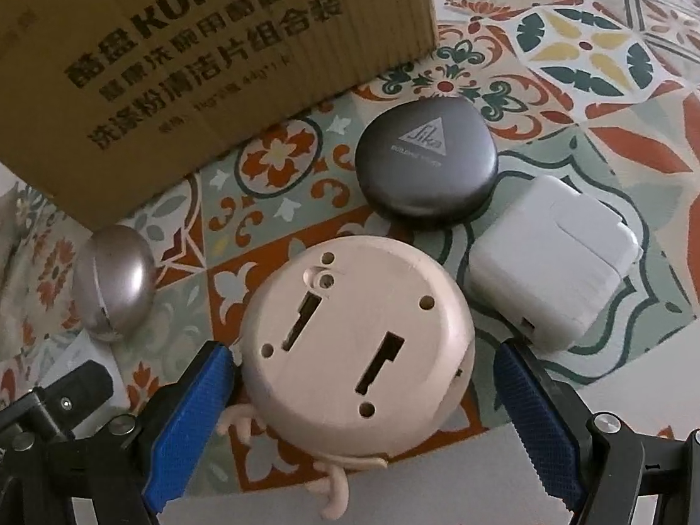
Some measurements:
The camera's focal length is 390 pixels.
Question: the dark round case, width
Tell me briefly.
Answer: 5.3 cm, roughly.

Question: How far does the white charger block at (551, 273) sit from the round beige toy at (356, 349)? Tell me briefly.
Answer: I'd say 5.9 cm.

